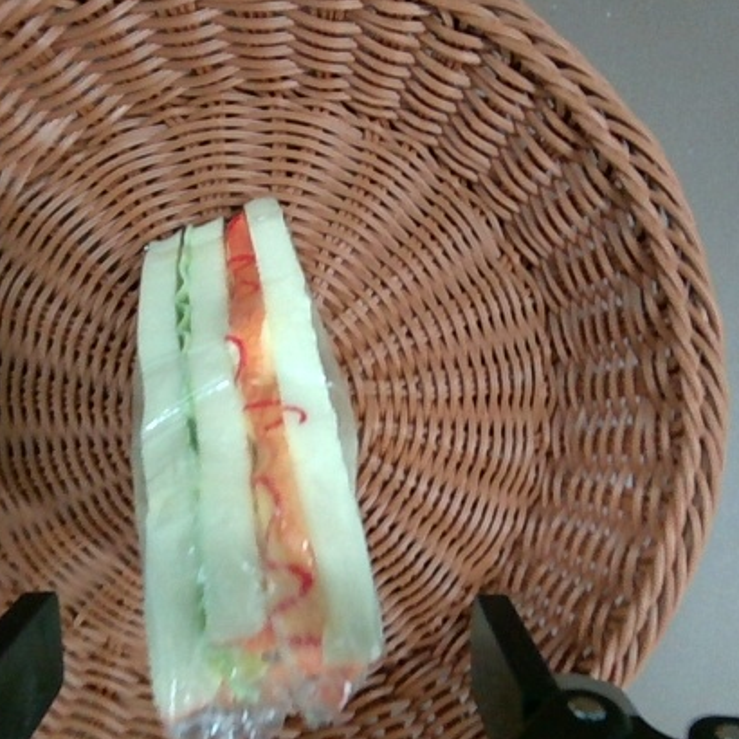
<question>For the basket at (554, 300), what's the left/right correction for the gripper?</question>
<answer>The arm's lateral step to align the jaws with the basket at (554, 300) is 9.5 centimetres right.</answer>
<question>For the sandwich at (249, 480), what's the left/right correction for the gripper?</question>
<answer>The arm's lateral step to align the jaws with the sandwich at (249, 480) is 0.5 centimetres left.</answer>
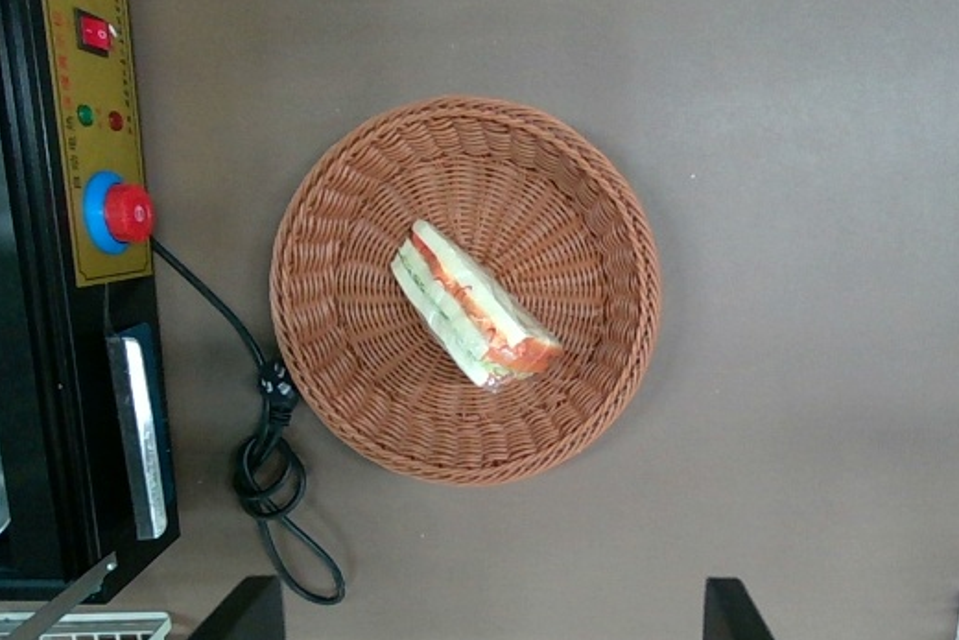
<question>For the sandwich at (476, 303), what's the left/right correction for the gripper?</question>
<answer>The arm's lateral step to align the jaws with the sandwich at (476, 303) is 3.8 centimetres left.</answer>
